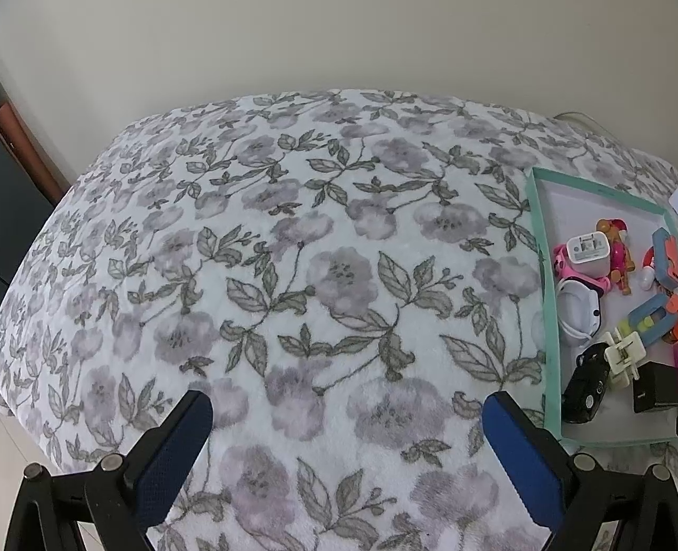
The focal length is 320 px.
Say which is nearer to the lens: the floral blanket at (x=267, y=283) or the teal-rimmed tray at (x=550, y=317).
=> The teal-rimmed tray.
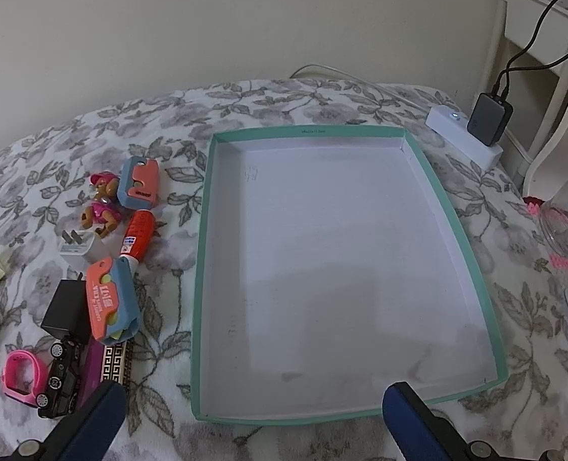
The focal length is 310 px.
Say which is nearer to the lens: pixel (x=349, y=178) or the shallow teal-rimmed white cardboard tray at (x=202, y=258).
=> The shallow teal-rimmed white cardboard tray at (x=202, y=258).
